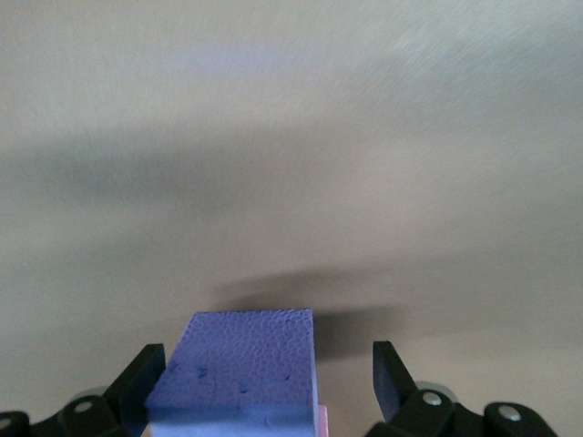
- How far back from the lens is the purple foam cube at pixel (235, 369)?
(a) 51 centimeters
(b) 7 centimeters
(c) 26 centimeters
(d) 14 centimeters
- d
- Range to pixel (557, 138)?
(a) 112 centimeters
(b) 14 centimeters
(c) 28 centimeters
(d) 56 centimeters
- b
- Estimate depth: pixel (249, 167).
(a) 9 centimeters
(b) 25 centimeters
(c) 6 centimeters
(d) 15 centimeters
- d
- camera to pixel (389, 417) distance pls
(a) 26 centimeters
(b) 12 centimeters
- b
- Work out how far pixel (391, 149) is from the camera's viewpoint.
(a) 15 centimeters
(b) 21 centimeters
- a
